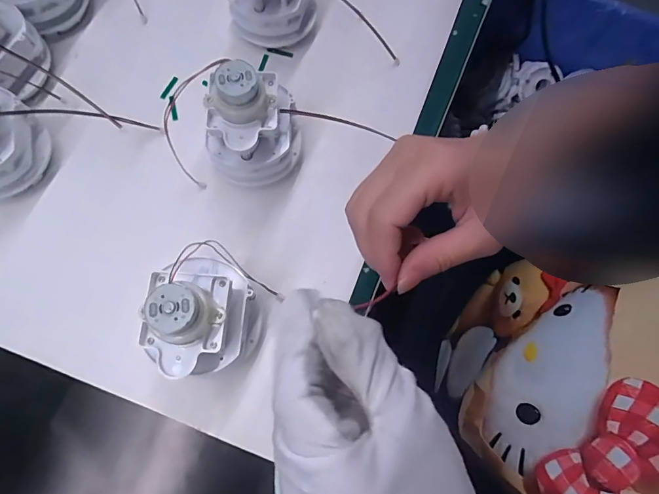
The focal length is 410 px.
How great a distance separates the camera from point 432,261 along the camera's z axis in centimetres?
20.1

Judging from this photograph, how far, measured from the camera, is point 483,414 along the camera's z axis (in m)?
0.301

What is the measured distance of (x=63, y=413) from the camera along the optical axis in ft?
0.849

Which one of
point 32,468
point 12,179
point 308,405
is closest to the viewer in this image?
point 308,405

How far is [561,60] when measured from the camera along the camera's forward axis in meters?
0.701

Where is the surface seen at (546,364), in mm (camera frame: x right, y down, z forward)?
(146, 79, 278)

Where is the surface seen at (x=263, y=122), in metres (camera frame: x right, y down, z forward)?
(-0.042, -0.079, 0.263)

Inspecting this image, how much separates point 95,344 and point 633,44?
2.708ft

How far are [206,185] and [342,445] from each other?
22.4 cm

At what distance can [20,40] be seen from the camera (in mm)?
288

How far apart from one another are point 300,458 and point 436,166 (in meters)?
0.127

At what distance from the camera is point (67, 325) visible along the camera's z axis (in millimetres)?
274

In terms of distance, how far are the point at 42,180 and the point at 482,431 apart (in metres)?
0.366

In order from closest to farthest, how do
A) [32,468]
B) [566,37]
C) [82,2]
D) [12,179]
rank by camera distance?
1. [32,468]
2. [12,179]
3. [82,2]
4. [566,37]

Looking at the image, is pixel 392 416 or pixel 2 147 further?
pixel 2 147

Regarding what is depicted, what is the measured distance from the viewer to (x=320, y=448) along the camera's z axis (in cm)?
13.7

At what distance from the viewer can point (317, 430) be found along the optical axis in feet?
0.454

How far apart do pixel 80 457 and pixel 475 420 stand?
0.265 m

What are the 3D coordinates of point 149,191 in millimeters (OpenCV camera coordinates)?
(-131, -40, 301)

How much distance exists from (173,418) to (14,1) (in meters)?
0.315

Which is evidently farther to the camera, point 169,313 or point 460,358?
point 460,358

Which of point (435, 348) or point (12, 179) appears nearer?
point (12, 179)

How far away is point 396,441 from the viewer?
147 mm
